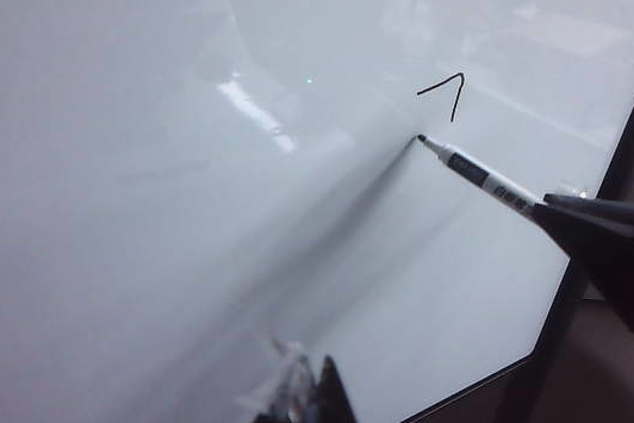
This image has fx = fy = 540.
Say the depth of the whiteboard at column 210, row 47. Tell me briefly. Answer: Depth: 0.268 m.
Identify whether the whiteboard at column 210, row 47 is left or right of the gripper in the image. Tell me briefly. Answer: Easy: left.
